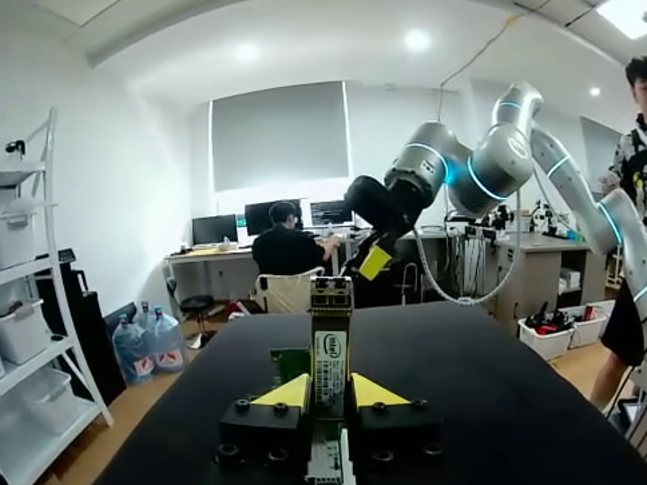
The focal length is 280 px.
- depth to the optical module @ [329, 344]: 0.4 ft
- the optical module @ [329, 344] → pixel [155, 290] length: 9.1 ft
- pixel [360, 148] depth from viewpoint: 9.7 ft
- pixel [183, 151] depth (from camera): 9.8 ft
- depth reading for pixel [508, 380]: 1.1 ft
- spatial distance pixel [508, 380] to pixel [277, 289]: 5.1 ft
